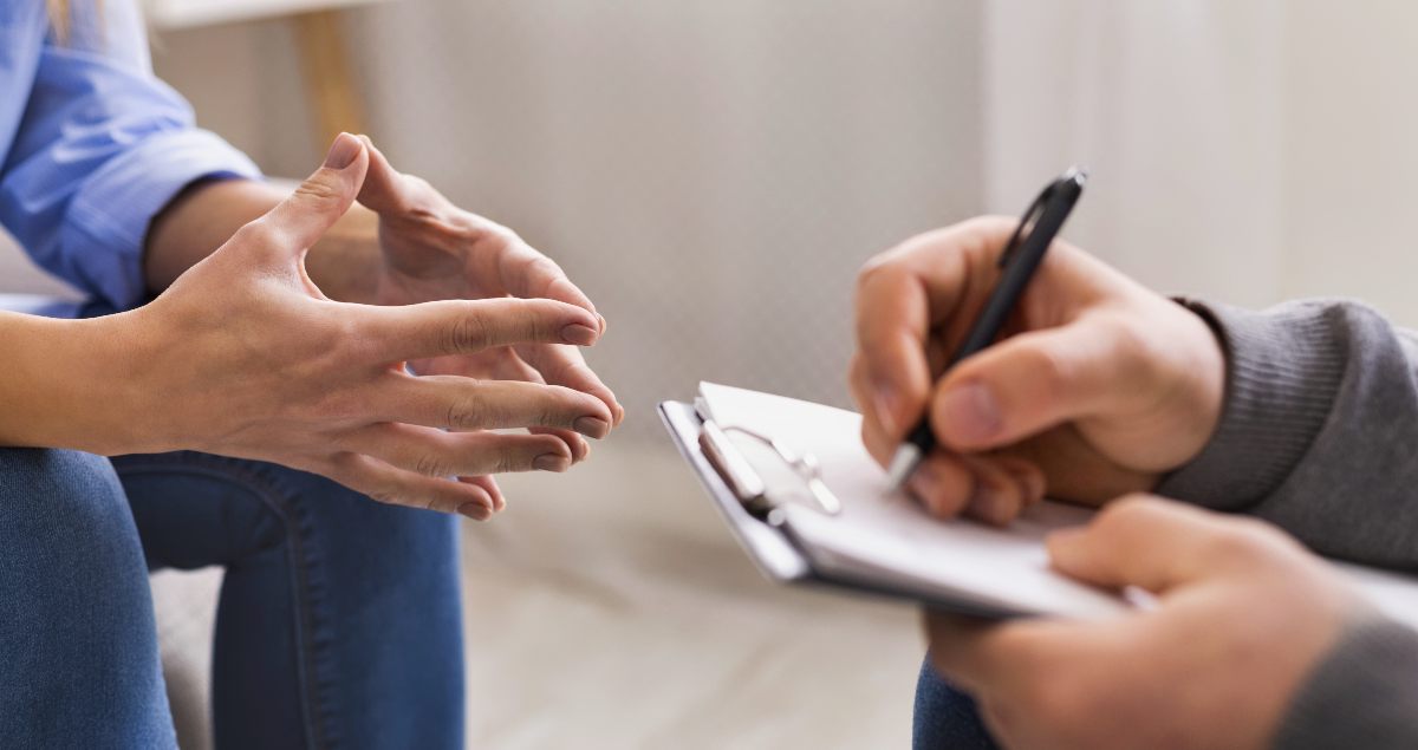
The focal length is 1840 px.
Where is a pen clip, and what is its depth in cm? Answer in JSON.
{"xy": [1040, 209], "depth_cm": 64.2}
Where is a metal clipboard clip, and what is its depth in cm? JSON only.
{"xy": [752, 478], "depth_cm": 60.4}
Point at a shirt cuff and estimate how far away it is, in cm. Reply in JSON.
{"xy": [1263, 402], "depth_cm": 63.2}
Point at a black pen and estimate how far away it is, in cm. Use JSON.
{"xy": [1000, 298], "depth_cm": 62.9}
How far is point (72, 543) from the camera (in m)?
0.757
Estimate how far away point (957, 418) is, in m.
0.587
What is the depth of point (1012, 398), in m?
0.580
